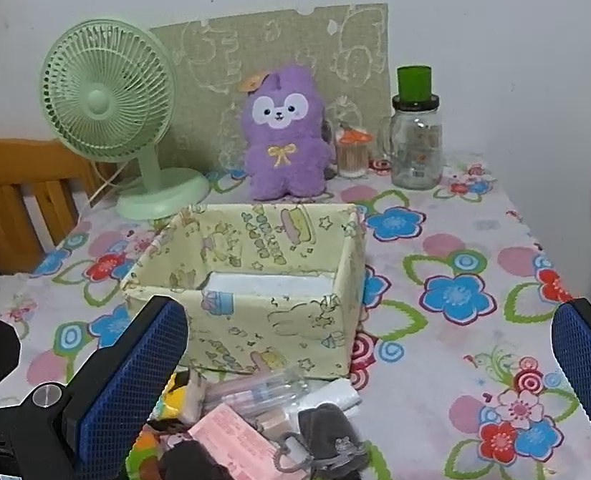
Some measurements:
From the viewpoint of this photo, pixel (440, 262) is 50cm away.
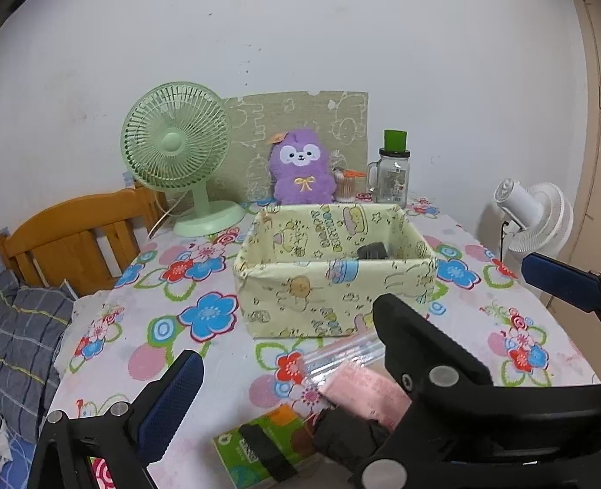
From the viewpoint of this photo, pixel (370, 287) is 24cm away.
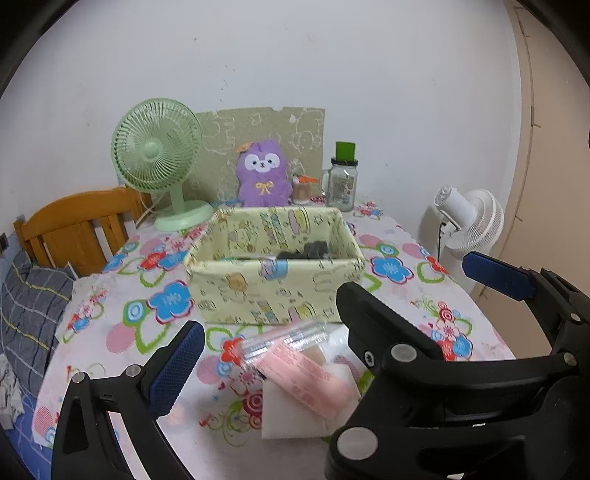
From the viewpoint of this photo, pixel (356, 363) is 23cm away.
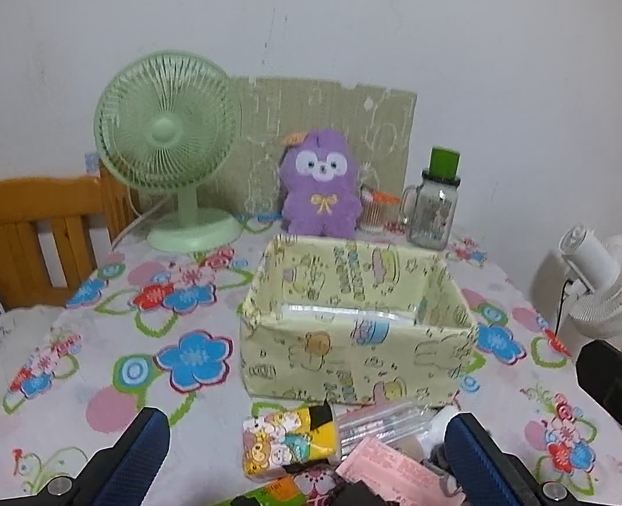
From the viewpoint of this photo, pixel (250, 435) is 24cm away.
